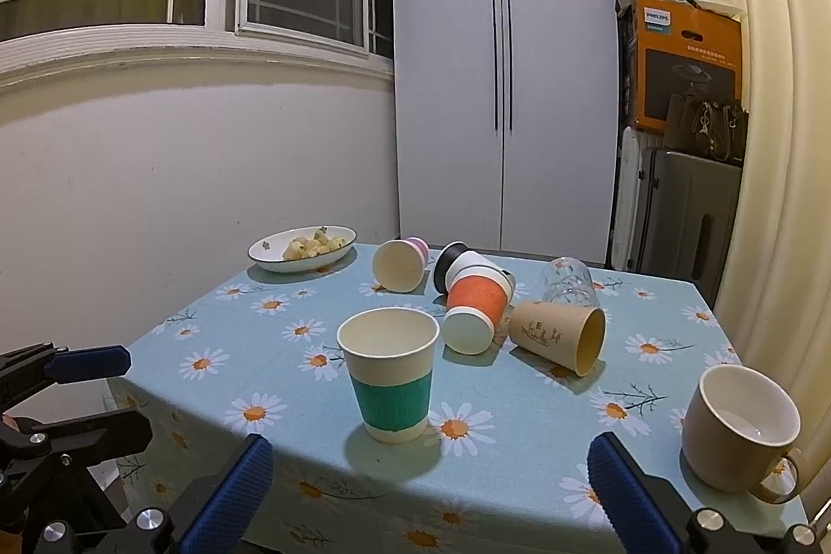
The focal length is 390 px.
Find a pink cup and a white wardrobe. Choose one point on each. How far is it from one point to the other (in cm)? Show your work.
Pink cup: at (399, 263), depth: about 54.3 cm
White wardrobe: at (507, 80), depth: about 140.8 cm
Difference across the image: about 105.2 cm
Depth difference = 140.8 - 54.3 = 86.5 cm
Distance = sqrt(difference across the image^2 + depth difference^2) = sqrt(105.2^2 + 86.5^2) = 136.2 cm
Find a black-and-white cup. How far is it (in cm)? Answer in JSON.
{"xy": [457, 262], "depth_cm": 49.4}
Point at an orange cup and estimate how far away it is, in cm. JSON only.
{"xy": [476, 306], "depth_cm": 39.6}
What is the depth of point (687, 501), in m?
0.23
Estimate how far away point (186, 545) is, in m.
0.06
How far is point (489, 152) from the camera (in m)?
1.59
